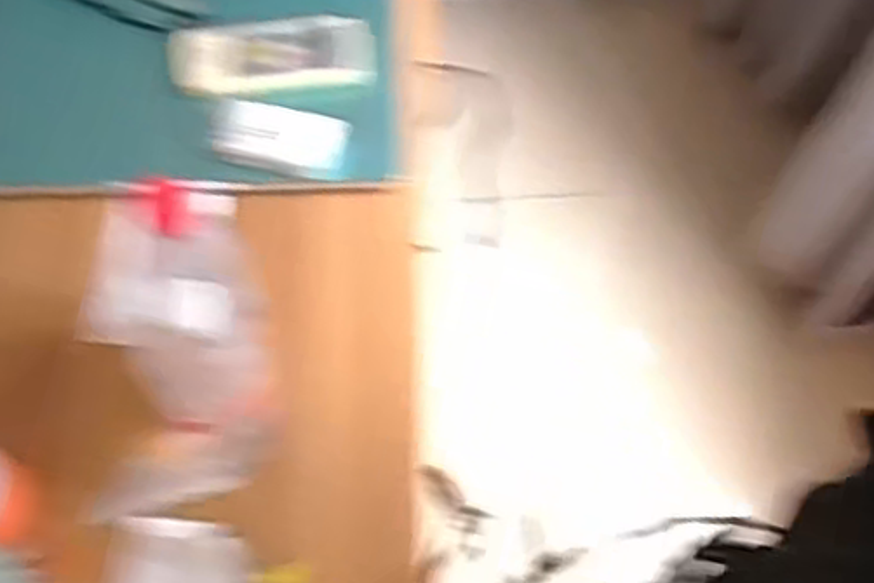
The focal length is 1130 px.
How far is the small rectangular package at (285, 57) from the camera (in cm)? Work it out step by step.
Opposite edges: (169, 65), (376, 48)
Physical span ≈ 16.4 cm
Apparent span = √((376 - 169)² + (65 - 48)²) = 208 px
Distance = focal length · physical span / apparent span = 1130 · 16.4 / 208 = 89.1 cm
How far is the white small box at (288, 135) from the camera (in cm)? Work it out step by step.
Opposite edges: (210, 128), (348, 151)
Physical span ≈ 10.7 cm
Apparent span = √((348 - 210)² + (151 - 128)²) = 140 px
Distance = focal length · physical span / apparent span = 1130 · 10.7 / 140 = 86.4 cm
